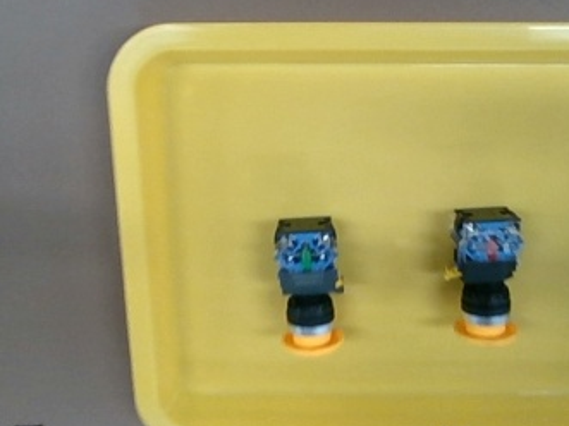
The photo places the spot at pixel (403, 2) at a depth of 0.37 m.
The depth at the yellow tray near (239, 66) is 0.38 m.
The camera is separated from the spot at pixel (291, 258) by 0.39 m.
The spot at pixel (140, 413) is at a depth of 0.42 m.
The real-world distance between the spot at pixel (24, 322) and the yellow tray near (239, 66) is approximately 0.22 m.
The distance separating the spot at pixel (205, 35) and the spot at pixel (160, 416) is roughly 0.24 m.
